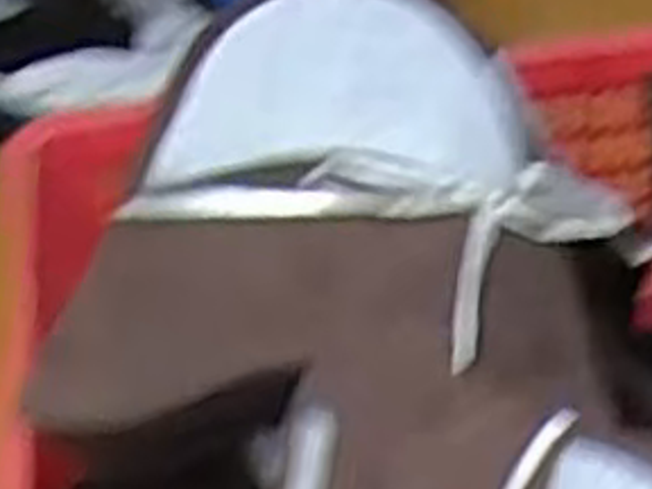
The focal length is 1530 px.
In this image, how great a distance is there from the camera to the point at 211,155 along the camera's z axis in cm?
67.2

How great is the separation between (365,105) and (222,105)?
6.2cm

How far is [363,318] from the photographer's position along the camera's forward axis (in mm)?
639

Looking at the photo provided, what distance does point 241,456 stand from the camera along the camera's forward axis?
0.768 m

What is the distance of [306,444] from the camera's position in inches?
17.91

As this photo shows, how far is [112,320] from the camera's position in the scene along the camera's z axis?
673 millimetres

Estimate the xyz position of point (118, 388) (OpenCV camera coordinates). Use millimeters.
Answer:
(-88, 61, 654)

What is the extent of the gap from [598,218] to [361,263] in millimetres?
102

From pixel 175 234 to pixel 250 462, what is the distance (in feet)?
0.499

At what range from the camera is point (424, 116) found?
660 mm

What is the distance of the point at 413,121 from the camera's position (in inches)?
26.03

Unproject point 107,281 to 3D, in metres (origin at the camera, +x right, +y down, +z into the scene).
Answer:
(-0.097, 0.017, 0.683)

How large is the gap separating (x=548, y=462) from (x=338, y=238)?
0.684 ft

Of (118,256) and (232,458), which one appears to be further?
(232,458)

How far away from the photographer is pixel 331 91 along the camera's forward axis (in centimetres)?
67.1

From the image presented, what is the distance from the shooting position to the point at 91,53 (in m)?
1.636

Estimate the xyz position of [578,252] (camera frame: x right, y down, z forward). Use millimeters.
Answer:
(107, 3, 650)

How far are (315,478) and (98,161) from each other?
19.51 inches

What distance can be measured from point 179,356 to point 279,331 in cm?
4.4
